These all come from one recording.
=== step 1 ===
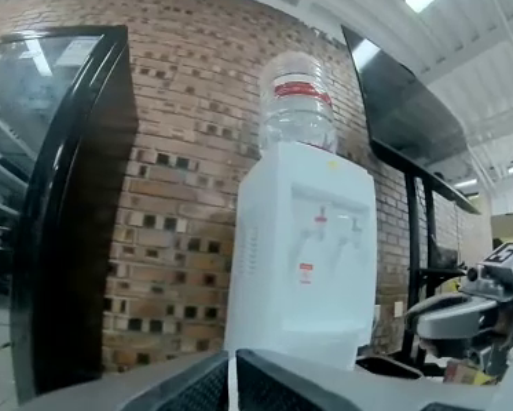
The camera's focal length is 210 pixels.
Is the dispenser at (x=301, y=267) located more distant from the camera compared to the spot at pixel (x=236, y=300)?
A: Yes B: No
B
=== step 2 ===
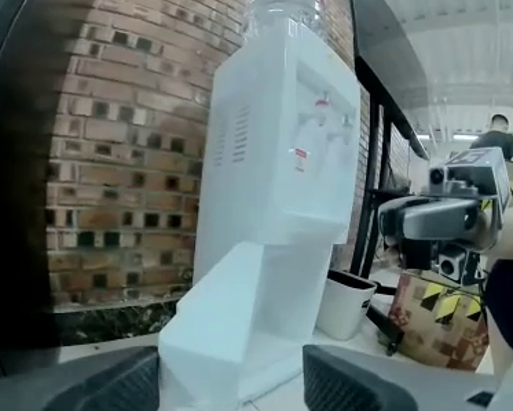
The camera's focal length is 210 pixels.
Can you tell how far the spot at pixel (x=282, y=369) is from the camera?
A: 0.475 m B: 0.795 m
A
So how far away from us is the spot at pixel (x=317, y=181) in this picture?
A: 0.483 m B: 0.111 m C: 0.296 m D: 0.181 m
A
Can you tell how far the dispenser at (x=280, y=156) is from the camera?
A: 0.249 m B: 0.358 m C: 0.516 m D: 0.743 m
B
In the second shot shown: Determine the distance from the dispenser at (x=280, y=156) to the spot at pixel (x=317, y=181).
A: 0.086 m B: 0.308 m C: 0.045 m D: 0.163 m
D
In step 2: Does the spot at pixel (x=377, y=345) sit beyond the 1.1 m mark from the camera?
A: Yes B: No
B
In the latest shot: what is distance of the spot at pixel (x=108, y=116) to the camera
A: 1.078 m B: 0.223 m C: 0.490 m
C
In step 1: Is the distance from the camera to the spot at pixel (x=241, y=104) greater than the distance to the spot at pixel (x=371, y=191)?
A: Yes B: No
A
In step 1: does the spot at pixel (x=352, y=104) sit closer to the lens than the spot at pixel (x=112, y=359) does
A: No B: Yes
A
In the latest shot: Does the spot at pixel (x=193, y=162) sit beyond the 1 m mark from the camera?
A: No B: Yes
A
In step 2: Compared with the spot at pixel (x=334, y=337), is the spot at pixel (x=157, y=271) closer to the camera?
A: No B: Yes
B
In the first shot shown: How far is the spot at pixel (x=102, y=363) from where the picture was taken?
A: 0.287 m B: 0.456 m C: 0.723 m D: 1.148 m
B
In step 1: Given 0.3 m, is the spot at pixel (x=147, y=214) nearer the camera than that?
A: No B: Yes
A
